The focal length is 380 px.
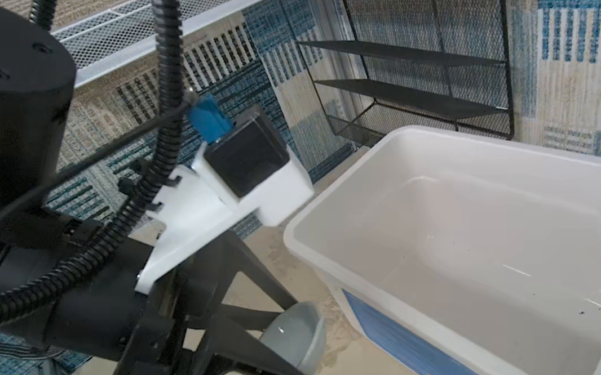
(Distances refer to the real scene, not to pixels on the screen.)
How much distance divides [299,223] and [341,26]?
48.9cm

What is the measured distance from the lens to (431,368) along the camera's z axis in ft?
1.168

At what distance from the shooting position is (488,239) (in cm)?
47.3

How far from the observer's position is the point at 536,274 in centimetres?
43.8

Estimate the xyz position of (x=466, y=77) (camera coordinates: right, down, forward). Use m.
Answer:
(0.264, -0.162, 0.584)

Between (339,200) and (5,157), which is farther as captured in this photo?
(339,200)

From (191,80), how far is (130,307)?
0.584m

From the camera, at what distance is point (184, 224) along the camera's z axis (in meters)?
0.189

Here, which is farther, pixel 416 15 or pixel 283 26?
pixel 283 26

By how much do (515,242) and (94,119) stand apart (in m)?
0.641

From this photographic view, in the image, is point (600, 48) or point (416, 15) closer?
point (600, 48)

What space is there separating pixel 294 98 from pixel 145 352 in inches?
27.65

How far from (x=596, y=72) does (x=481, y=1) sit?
177mm

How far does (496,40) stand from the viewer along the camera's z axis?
20.45 inches

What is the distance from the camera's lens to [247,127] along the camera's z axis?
0.571 feet

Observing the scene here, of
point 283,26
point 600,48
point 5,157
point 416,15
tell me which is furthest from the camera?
point 283,26

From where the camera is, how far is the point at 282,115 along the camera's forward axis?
82.2 centimetres

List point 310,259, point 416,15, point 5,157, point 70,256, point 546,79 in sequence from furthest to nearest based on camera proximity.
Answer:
point 416,15
point 546,79
point 310,259
point 70,256
point 5,157

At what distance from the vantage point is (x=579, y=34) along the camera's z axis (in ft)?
1.415

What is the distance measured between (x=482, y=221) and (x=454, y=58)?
228 mm

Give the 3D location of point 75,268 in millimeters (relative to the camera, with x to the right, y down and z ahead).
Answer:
(-95, 34, 178)

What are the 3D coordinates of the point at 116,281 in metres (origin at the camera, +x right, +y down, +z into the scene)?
(-0.083, 0.042, 0.189)

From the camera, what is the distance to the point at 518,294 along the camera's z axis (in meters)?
0.433
